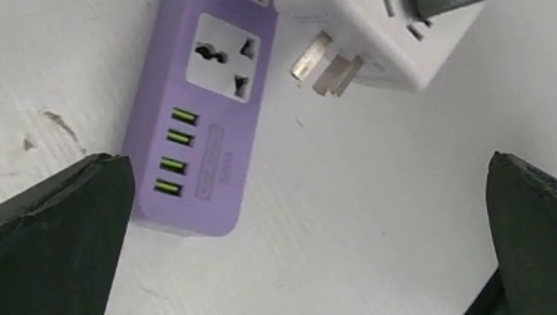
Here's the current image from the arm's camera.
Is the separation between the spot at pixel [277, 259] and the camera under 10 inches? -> no
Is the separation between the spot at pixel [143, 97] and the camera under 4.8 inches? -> no
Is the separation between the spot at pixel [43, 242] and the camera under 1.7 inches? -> no
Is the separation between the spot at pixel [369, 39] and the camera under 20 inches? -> yes
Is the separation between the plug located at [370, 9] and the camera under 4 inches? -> no
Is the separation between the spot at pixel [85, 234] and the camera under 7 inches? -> yes
